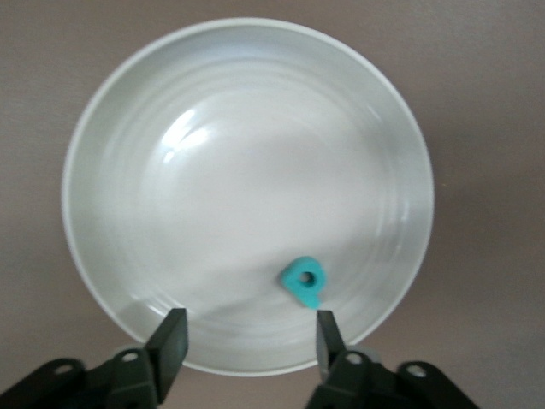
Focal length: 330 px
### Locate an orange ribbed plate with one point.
I can't see the orange ribbed plate here.

### If I'm looking through this camera, how far away is pixel <443, 218>, in cm? Reply in plain English.
Maybe 20.9 cm.

### 10 cm — is the round cream-beige plate at <248, 102> closer than that to the camera?
Nope

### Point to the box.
I don't see any box in this image.

### Estimate depth: pixel <370, 241>. Report lengths in cm. Reply in plain English.
Estimated at 20.2 cm.

